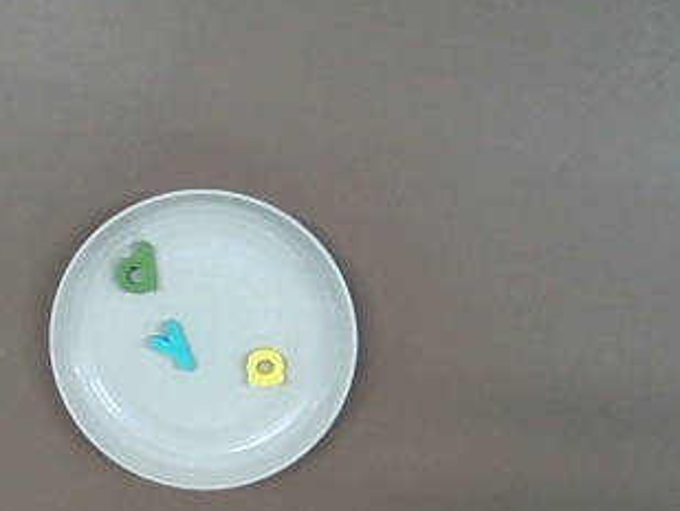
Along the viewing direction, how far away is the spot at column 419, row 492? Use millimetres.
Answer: about 589 mm
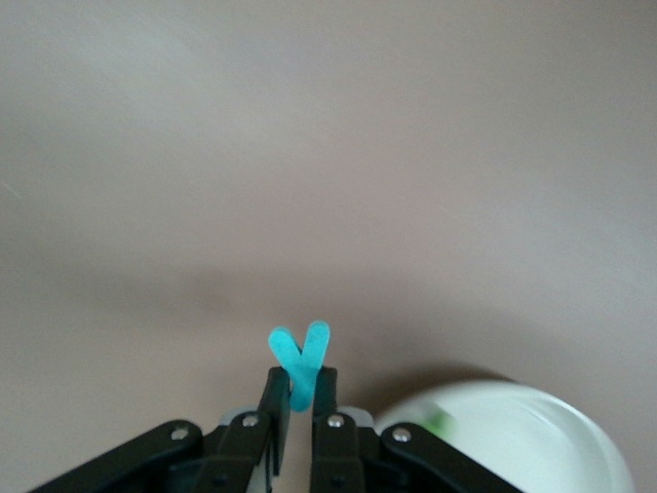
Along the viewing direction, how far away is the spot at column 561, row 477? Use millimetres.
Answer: about 267 mm
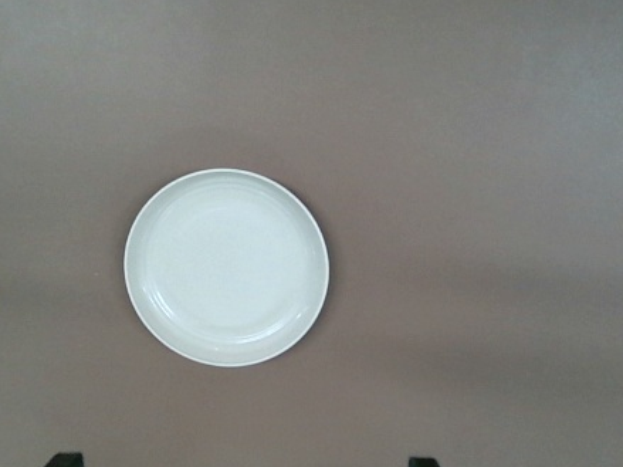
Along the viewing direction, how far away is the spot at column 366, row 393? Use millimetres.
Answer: about 578 mm
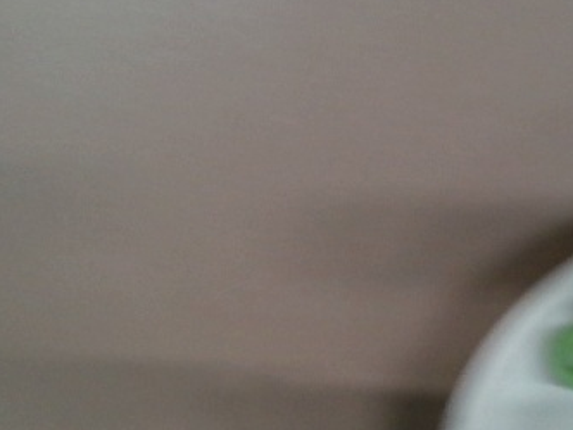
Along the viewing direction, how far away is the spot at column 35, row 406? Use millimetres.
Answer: about 262 mm
